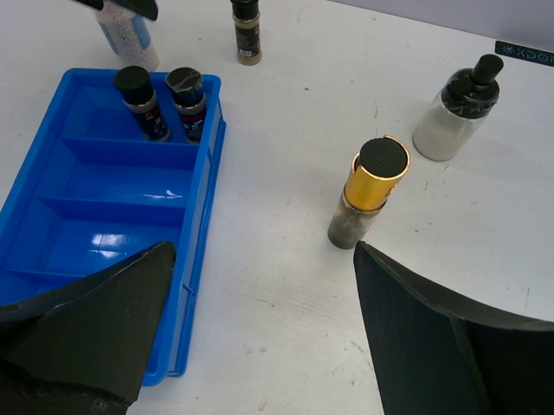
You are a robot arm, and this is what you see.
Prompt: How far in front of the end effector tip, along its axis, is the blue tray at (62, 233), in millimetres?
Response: 158 mm.

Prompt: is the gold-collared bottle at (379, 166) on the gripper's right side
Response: Yes.

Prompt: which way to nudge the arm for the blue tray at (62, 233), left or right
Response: Left.

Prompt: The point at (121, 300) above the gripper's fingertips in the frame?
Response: No.

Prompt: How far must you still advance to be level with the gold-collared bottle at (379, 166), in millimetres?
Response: 114 mm.

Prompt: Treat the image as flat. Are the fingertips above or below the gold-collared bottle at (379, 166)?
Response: Below.

